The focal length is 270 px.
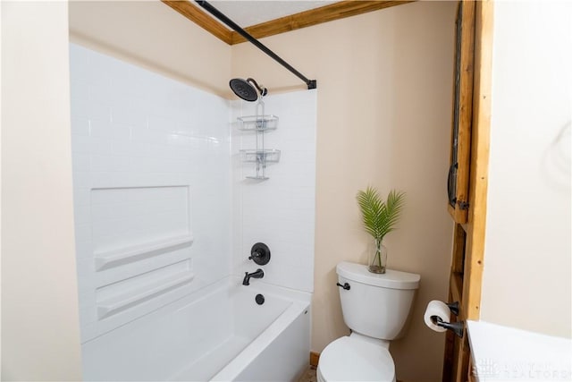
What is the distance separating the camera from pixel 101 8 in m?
1.36

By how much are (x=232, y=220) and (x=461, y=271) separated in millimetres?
1579

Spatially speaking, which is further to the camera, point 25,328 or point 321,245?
point 321,245

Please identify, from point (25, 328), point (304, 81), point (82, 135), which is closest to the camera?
point (25, 328)

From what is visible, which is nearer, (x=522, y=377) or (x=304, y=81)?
(x=522, y=377)

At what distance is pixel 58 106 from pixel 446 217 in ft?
5.65

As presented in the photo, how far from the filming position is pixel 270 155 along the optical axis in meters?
2.02

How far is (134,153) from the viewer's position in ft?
4.93

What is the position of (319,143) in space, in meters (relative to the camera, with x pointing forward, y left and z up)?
(1.86, -0.23, 0.33)

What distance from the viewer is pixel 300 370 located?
6.02ft

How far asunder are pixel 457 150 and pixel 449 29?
2.96 feet

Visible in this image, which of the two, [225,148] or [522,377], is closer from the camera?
[522,377]

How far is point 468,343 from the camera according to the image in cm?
86

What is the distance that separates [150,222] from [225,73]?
1296mm

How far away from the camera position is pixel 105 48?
138 centimetres

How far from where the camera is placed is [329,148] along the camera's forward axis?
184 centimetres

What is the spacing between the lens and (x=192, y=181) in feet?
6.10

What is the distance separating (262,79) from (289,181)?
2.69ft

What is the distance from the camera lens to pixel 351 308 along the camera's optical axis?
1.61 metres

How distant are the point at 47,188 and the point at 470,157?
3.80ft

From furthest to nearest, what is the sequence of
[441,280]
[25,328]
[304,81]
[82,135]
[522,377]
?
[304,81]
[441,280]
[82,135]
[522,377]
[25,328]

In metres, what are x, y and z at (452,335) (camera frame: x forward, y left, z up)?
(1.47, -0.92, -0.80)

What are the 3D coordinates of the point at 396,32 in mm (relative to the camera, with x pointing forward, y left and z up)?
(1626, -670, 961)
